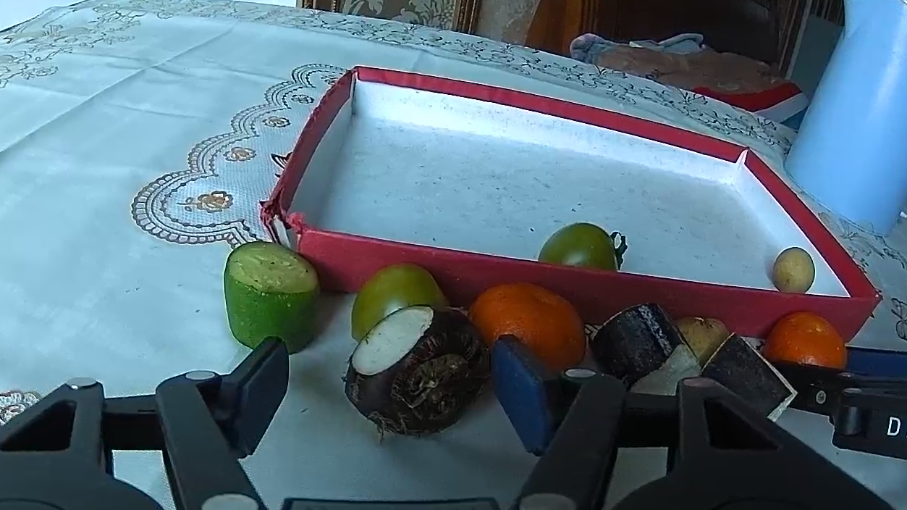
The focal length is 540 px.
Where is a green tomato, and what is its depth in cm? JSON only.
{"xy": [397, 287], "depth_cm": 18.0}
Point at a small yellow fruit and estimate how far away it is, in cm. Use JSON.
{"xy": [792, 267], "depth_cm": 24.8}
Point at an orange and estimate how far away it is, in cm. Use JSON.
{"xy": [522, 310], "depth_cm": 17.5}
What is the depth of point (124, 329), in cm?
17.8
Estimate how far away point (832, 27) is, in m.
2.459
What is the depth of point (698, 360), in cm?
17.6
